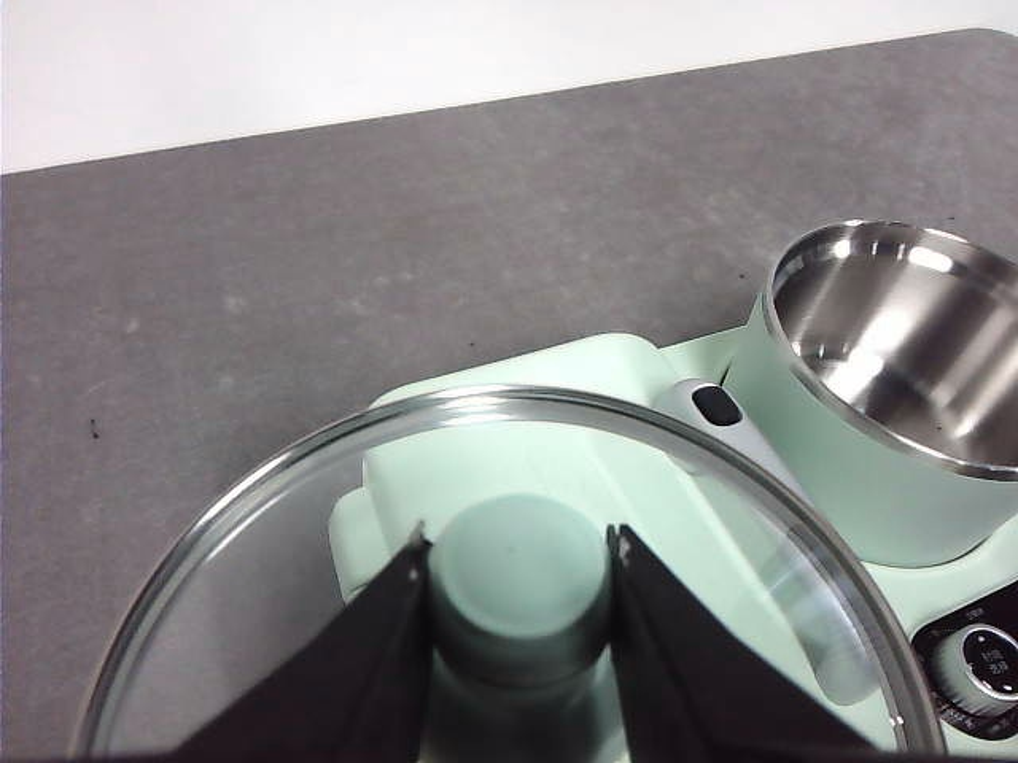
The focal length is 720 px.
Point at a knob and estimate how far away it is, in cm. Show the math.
Location: (977, 658)
Opposite edges: (975, 625), (975, 712)
Size in the image = 712 - 625 = 87 px
Actual size: about 3.6 cm
Depth = focal length * actual size / size in the image = 720 * 3.6 / 87 = 29.8 cm
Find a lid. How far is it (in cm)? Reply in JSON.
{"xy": [175, 679], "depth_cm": 14.3}
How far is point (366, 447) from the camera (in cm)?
17.9
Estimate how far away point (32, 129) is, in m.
0.555
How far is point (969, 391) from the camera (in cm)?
38.7
